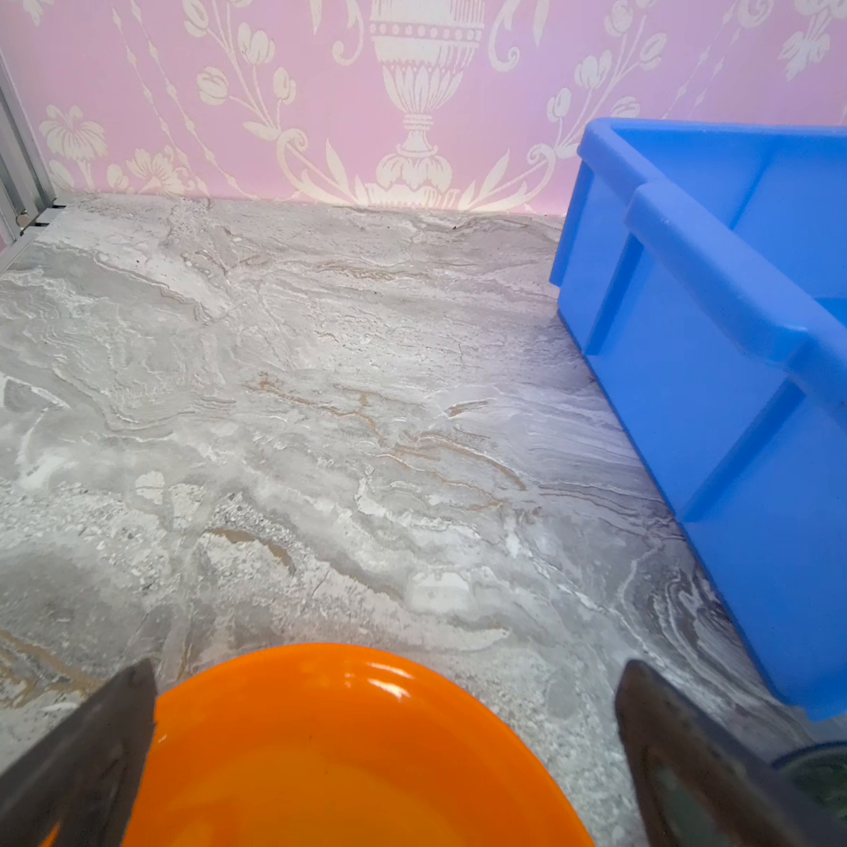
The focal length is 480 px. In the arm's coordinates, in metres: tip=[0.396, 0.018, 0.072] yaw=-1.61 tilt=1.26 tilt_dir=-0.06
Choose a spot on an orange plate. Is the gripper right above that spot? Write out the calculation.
Orange plate: pixel (335, 756)
Where the gripper would land: (371, 752)
Offset right in the image ≈ -0.010 m
Offset up in the image ≈ -0.001 m
Image right, in the arm's axes = (cos(yaw), sin(yaw)) = (cos(-1.61), sin(-1.61)) = (-0.039, -0.999)
Image up, in the arm's axes = (-sin(yaw), cos(yaw)) = (0.999, -0.039)
Move = offset right × image right + offset up × image up = -0.010 × (-0.039, -0.999) + (-0.001) × (0.999, -0.039) = (-0.001, 0.010) m
New position = tip + move = (0.396, 0.018) + (-0.001, 0.010) = (0.395, 0.028) m
Length of the move = √((-0.001)² + 0.010²) = 0.010 m
Lined up (within 0.02 m)? 0.010 < 0.02, so yes
